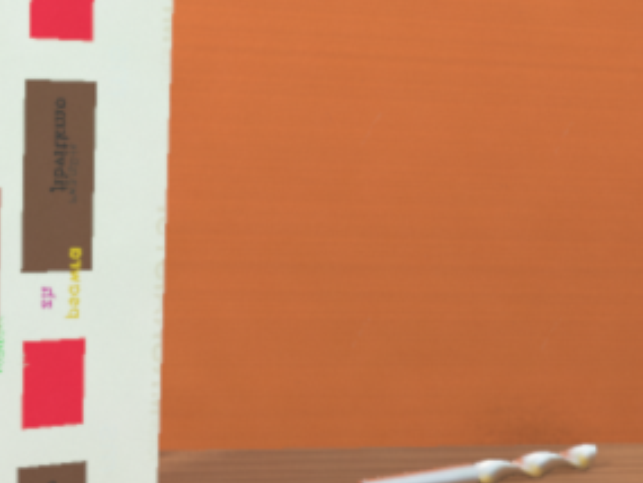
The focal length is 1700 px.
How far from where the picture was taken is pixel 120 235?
0.441 meters

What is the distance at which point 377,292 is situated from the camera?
972 mm

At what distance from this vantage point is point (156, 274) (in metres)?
0.447

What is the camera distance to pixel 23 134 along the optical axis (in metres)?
0.423
